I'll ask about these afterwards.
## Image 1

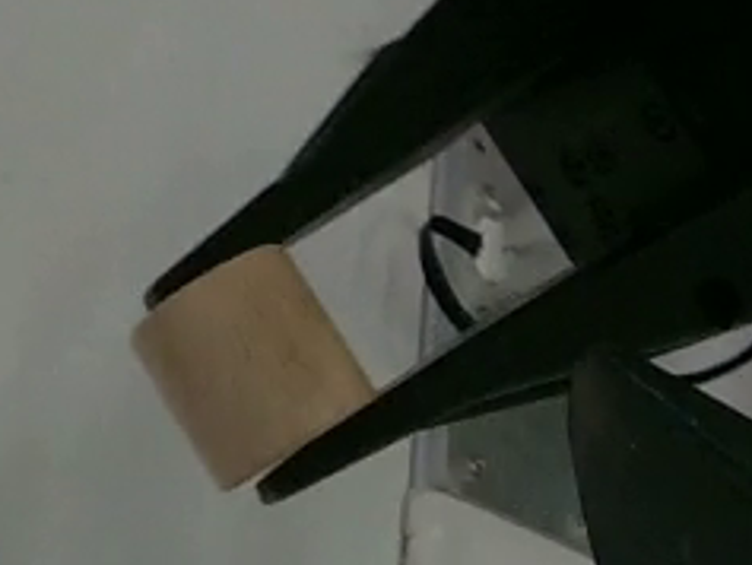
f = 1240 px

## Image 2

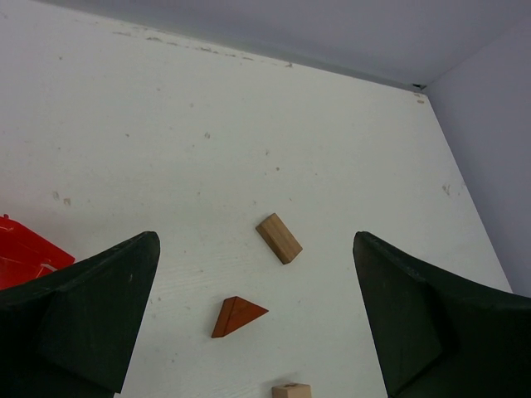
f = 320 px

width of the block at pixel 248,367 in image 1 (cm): 3.1
